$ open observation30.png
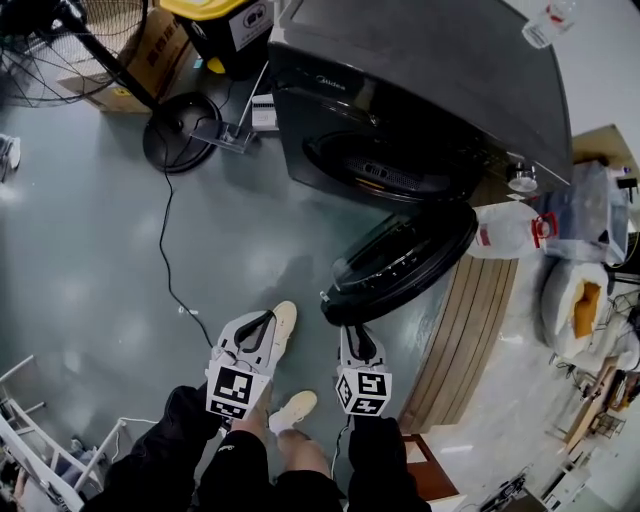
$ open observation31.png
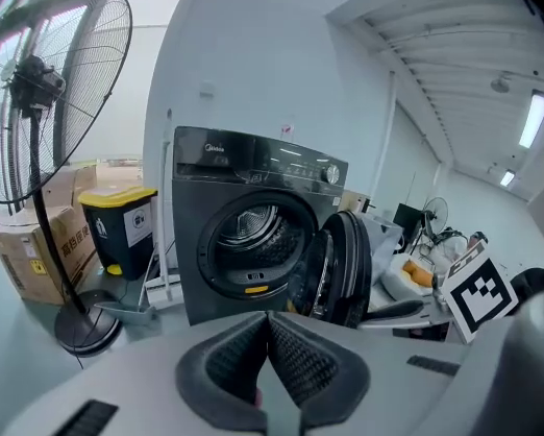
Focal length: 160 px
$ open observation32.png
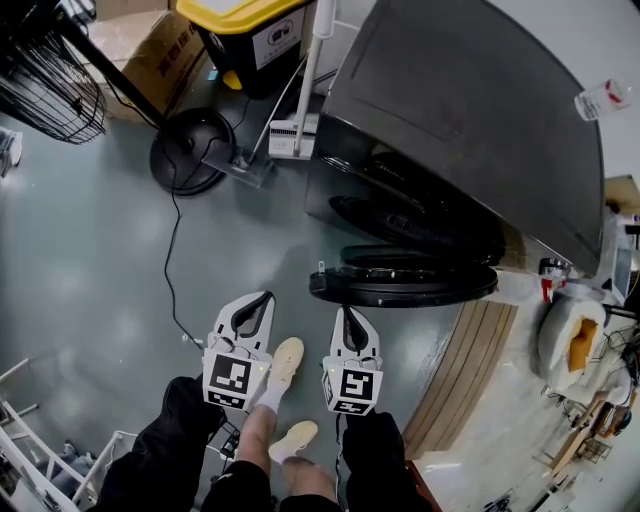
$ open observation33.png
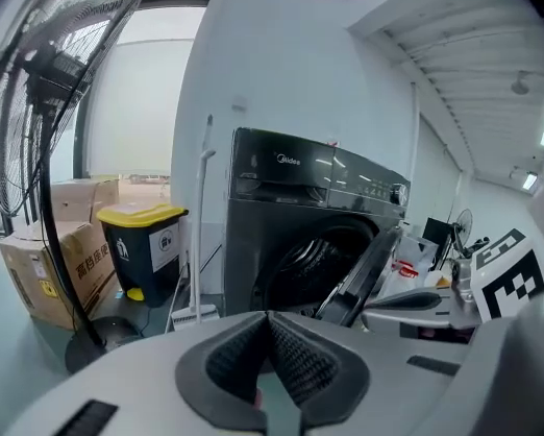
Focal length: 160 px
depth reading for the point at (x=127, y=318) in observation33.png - 0.60 meters.
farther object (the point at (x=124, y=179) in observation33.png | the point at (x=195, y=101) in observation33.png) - The point at (x=124, y=179) in observation33.png.
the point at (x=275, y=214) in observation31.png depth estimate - 0.66 meters.
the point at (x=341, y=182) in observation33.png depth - 0.35 meters.
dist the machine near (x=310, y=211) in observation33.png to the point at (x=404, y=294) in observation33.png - 0.24 meters.
